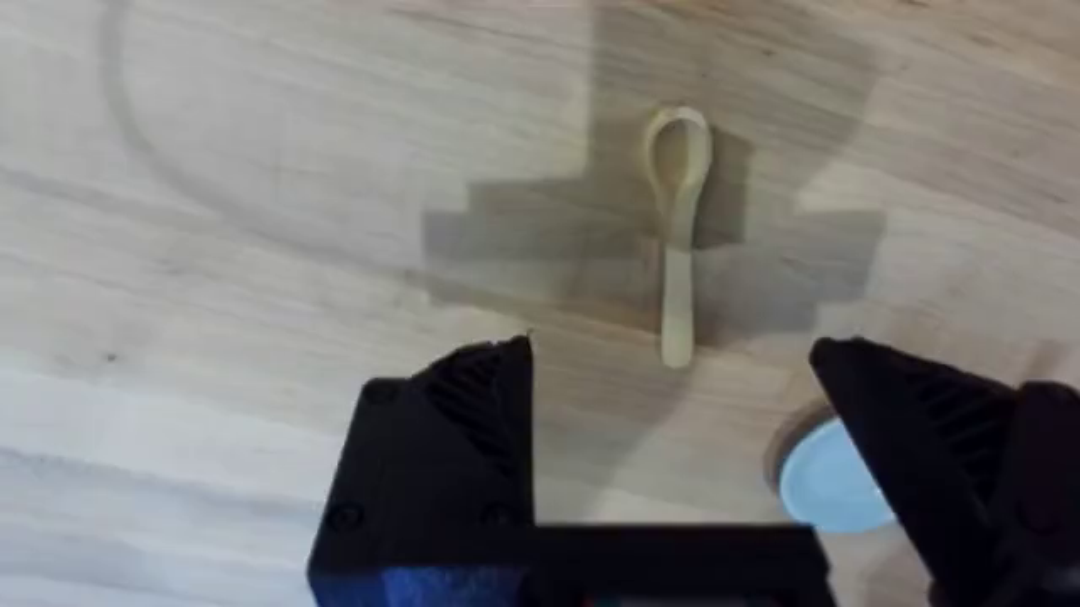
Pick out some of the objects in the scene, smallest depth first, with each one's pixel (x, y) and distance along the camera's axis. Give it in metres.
- wooden spoon: [679, 139], 0.229 m
- light blue round lid: [826, 483], 0.309 m

